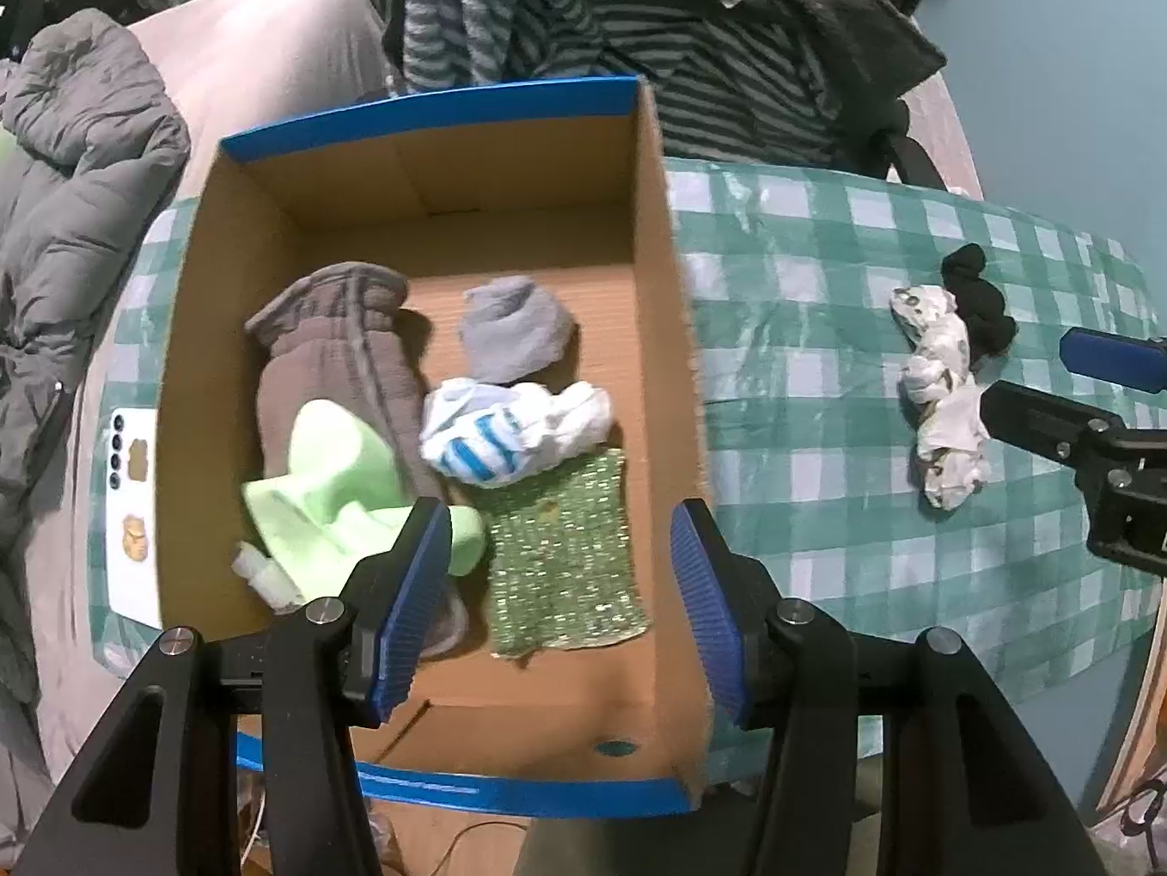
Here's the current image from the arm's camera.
For it to be horizontally centred in the picture, the white phone would have to travel to the right.
Sliding the sparkly green cloth at [565, 559] over to the grey sock would move it in the image in this vertical direction: up.
Considering only the image's vertical axis, the way the white phone lies from the grey sock is down.
In the photo, the grey sock appears, relative to the light green cloth at [329, 490], more to the right.
